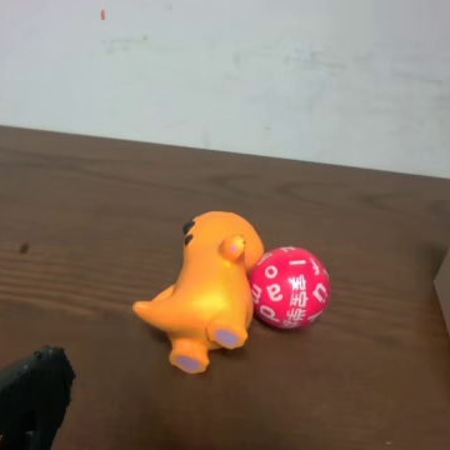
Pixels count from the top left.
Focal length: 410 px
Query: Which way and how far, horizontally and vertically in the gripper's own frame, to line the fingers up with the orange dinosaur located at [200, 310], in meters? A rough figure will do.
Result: The gripper should go 0.03 meters left and 0.09 meters down.
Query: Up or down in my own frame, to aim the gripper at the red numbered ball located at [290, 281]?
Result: It's down in the gripper's frame.
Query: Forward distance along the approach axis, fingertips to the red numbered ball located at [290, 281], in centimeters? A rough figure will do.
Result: That'd be 17 centimeters.
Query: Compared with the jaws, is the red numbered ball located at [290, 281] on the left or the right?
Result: I'm going with right.
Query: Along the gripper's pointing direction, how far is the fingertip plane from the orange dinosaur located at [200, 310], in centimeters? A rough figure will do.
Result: Roughly 13 centimeters.
